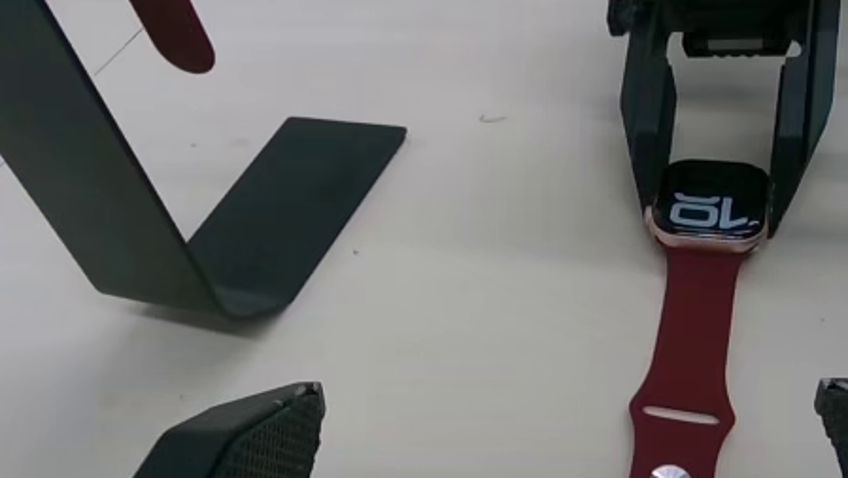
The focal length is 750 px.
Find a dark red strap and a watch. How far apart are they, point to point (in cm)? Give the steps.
Dark red strap: pixel (688, 376), depth: about 22.3 cm
Watch: pixel (709, 220), depth: about 24.7 cm
Difference in the image plane: about 5.2 cm
Depth difference = 24.7 - 22.3 = 2.4 cm
Distance = sqrt(difference in the image plane^2 + depth difference^2) = sqrt(5.2^2 + 2.4^2) = 5.7 cm
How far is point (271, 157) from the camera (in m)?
0.33
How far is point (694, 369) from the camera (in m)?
0.22
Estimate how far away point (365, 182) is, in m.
0.30
